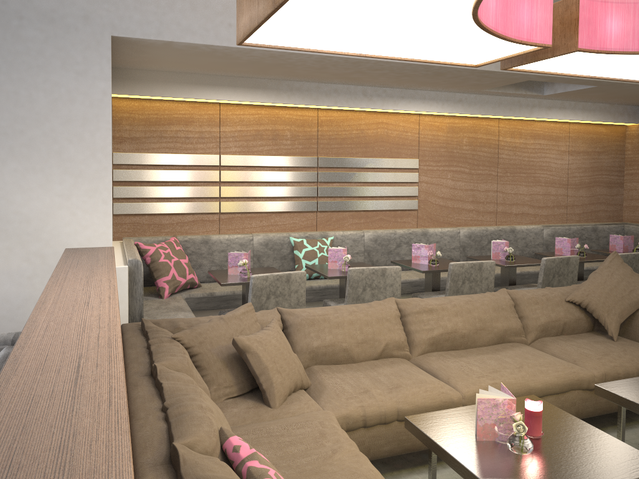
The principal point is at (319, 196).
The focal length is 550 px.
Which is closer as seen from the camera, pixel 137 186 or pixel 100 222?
pixel 100 222

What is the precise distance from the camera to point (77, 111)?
125 inches

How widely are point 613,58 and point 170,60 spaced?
2817mm

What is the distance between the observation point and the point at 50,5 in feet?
10.2

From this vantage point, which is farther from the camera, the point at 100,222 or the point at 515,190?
the point at 515,190

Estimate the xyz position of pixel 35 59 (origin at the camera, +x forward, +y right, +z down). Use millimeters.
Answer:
(3089, -1588, -765)

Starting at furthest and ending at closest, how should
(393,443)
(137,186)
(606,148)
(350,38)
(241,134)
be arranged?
(606,148) → (241,134) → (137,186) → (393,443) → (350,38)

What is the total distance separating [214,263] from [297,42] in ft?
9.27

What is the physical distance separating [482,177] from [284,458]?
4388 millimetres

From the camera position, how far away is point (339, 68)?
165 inches

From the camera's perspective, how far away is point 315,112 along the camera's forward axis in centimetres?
506

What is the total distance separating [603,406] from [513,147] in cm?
346

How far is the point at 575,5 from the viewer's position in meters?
2.22

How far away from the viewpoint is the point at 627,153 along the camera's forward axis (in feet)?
21.1

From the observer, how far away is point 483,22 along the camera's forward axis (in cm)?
186

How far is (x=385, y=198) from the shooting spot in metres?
5.37

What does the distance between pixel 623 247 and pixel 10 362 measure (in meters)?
5.49

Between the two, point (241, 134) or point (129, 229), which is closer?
point (129, 229)

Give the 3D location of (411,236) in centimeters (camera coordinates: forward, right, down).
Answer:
(528, 88, 39)

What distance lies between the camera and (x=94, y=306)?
1.56m

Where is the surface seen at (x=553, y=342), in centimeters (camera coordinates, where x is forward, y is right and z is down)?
(326, 138, 86)

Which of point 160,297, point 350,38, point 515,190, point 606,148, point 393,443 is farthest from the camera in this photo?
point 606,148

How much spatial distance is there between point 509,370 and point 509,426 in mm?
826
